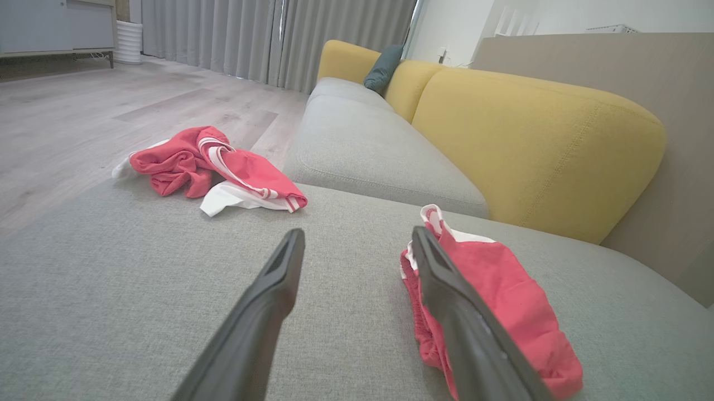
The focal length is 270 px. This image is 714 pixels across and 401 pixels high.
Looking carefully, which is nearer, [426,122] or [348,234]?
[348,234]

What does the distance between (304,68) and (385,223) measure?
11.940 ft

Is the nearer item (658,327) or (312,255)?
(312,255)

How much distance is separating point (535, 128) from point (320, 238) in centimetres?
68.5

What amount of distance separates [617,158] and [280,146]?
154.1 centimetres

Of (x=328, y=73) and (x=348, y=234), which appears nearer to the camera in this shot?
(x=348, y=234)

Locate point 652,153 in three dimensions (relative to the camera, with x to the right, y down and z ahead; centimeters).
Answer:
(71.0, -14.2, 61.7)

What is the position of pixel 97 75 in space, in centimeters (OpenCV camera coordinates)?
(-201.3, -106.8, 200.6)

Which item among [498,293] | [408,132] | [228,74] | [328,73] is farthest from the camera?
[228,74]

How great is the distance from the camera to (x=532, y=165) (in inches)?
27.21

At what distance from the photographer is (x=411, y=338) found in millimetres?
243

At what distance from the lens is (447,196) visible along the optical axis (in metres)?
0.710

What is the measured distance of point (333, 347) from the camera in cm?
22.0

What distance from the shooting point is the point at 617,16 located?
1.101 meters

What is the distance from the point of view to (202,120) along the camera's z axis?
5.584 feet

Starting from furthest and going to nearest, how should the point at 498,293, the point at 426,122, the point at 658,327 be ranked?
the point at 426,122 → the point at 658,327 → the point at 498,293

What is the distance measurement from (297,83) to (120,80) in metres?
1.950

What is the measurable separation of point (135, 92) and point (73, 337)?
92.92 inches

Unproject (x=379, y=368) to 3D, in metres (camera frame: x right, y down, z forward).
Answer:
(0.018, 0.125, 0.214)

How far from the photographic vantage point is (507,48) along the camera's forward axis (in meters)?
1.402

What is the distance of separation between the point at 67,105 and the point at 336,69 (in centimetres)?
204.0

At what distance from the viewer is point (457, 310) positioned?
0.071 meters

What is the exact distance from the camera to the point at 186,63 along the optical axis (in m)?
3.279
